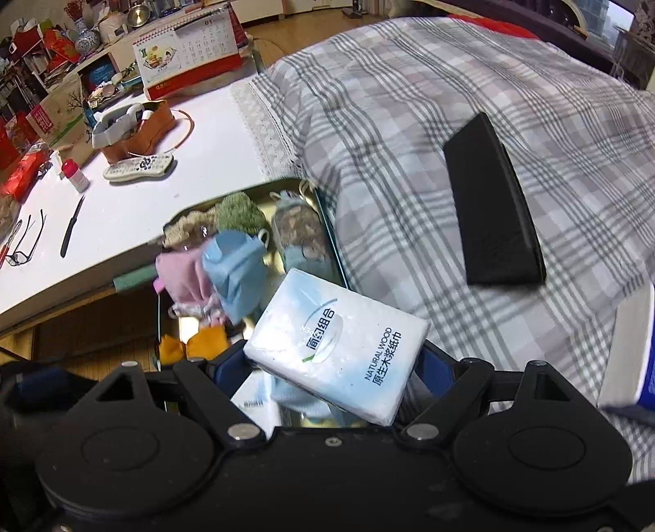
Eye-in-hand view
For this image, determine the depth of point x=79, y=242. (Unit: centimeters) Estimated at 40.5 cm.
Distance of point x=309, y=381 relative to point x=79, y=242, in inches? About 21.6 in apart.
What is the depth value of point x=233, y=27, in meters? I'd estimate 0.525 m.
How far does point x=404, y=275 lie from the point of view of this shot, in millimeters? About 248 mm from the camera.
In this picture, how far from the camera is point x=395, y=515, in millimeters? Maybe 35 mm.
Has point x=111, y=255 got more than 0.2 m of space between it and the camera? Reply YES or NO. YES
